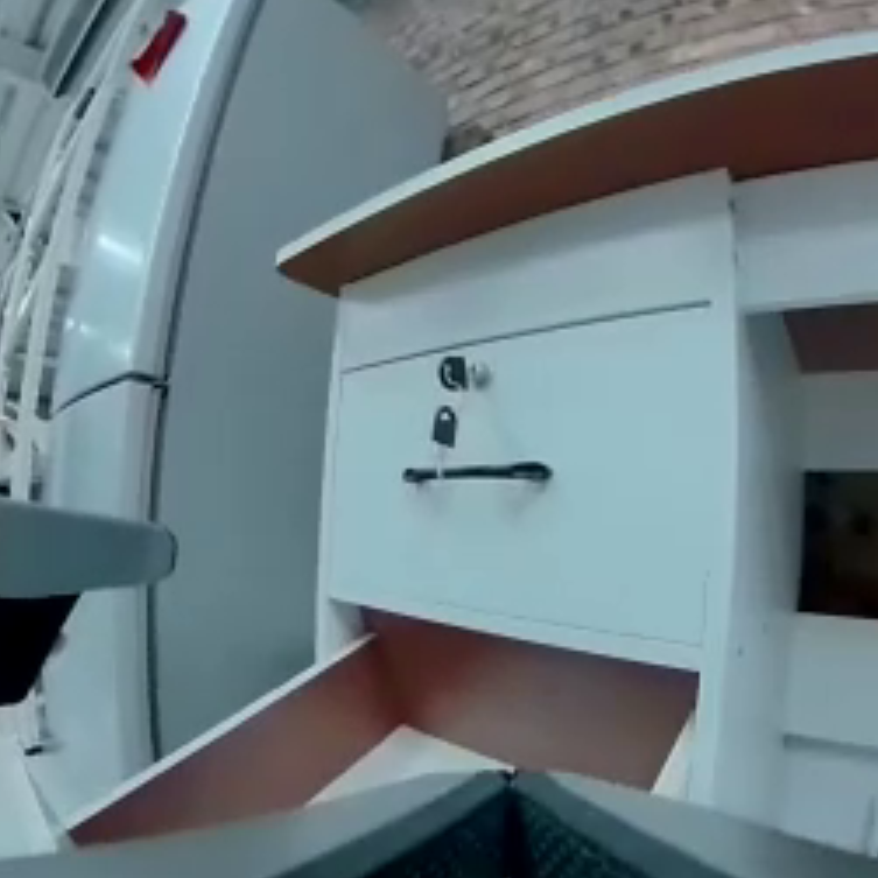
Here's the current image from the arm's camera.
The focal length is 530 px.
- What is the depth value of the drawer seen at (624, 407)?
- The drawer seen at (624, 407) sits about 28.0 centimetres away.
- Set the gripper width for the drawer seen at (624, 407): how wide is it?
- Looks like 17.4 centimetres.
